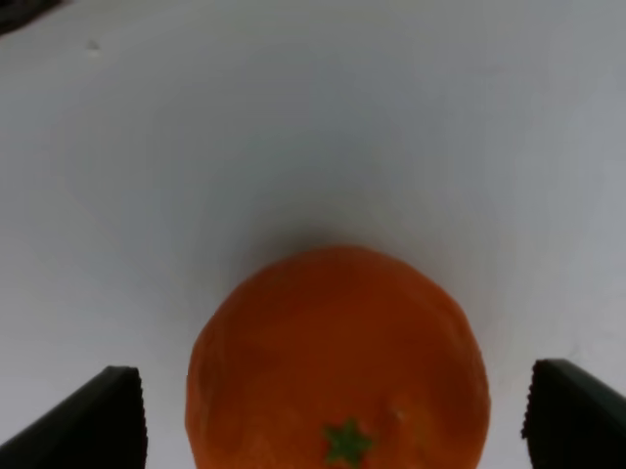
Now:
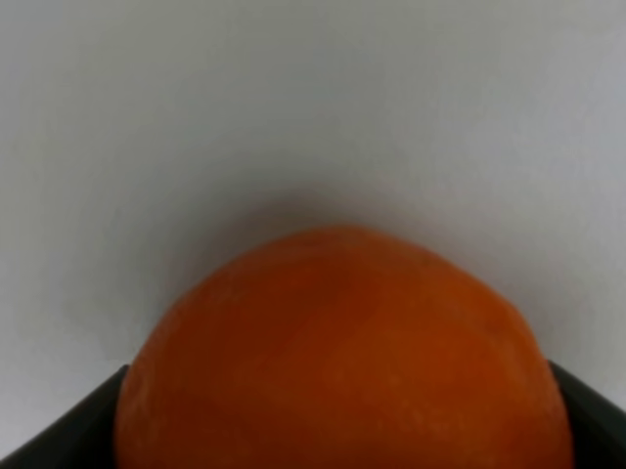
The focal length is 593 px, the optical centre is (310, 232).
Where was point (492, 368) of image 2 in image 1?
[432, 321]
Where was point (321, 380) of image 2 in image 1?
[329, 314]
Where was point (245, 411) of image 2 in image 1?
[280, 329]
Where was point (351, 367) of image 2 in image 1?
[347, 309]
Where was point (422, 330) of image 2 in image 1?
[392, 293]
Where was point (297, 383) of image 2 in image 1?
[314, 315]
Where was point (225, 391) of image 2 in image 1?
[268, 317]
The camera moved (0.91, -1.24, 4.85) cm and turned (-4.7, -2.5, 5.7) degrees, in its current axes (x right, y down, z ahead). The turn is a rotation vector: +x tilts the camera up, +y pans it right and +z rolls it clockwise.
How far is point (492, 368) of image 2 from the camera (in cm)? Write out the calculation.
Same point in image 1: (432, 321)
Lens distortion: small
Corrected for the turn = (432, 321) rotated by (4.7, 2.5, -5.7) degrees = (464, 259)
Shift in y = 259 - 368 = -109 px
Pixels from centre = 259 - 232 = 27 px
Depth = (focal length × move down - pixels from centre × move ahead) / shift = (593 × (-1.24) - 27 × 4.85) / (-109) = (-735.32 - 130.95) / (-109) = -866.27 / (-109) = 7.9 cm
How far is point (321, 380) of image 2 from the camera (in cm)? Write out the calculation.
Same point in image 1: (329, 314)
Lens distortion: small
Corrected for the turn = (329, 314) rotated by (4.7, 2.5, -5.7) degrees = (360, 262)
Shift in y = 262 - 380 = -118 px
Pixels from centre = 262 - 232 = 30 px
Depth = (focal length × move down - pixels from centre × move ahead) / shift = (593 × (-1.24) - 30 × 4.85) / (-118) = (-735.32 - 145.5) / (-118) = -880.82 / (-118) = 7.5 cm
